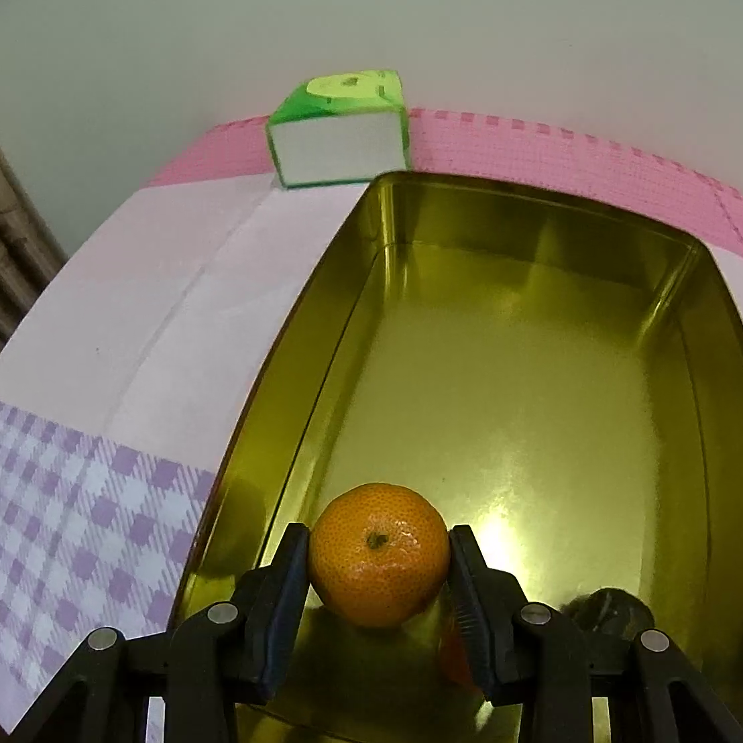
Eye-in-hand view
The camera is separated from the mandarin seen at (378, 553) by 10 centimeters.
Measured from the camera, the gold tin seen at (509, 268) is 20 centimeters away.
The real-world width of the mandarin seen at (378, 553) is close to 4 centimeters.
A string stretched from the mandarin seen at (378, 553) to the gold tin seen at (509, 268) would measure 17 centimeters.
